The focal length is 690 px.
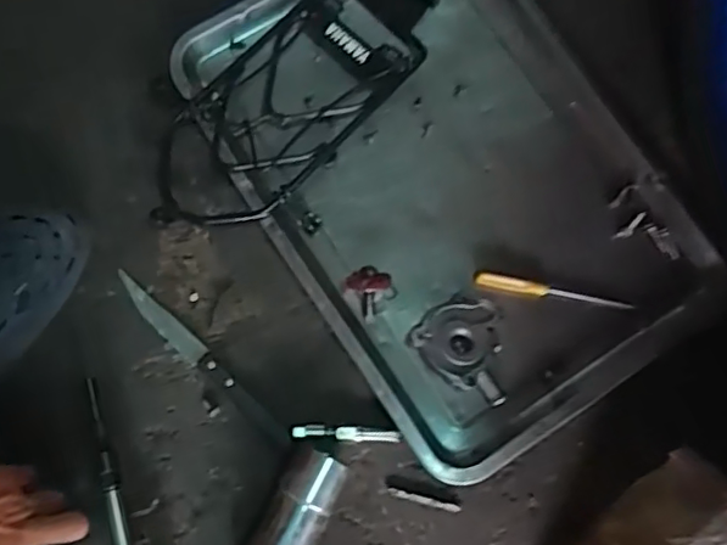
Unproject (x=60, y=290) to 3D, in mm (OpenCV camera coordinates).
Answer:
(-263, 15, 588)

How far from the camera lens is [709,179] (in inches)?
25.90

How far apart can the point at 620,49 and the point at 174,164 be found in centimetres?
46.2

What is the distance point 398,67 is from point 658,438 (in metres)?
0.414

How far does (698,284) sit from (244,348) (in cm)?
41.6

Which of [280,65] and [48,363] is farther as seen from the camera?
[280,65]

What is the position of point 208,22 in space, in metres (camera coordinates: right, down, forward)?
(-0.152, -0.246, 0.672)

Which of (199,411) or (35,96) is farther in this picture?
(35,96)

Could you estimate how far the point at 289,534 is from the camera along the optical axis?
1.782 feet

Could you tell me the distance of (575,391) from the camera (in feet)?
1.988

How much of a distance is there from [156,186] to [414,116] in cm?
25.6

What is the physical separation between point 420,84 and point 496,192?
0.129 metres

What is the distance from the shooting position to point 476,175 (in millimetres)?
669

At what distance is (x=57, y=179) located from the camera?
62.9cm

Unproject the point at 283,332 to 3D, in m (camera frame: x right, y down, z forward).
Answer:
(-0.073, 0.054, 0.619)

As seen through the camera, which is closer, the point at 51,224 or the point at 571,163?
the point at 51,224

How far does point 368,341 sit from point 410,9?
33.3 centimetres

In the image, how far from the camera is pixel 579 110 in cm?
68.2

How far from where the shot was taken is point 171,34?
67.3cm

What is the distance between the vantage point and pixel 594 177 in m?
0.668

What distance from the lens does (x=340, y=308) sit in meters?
0.630
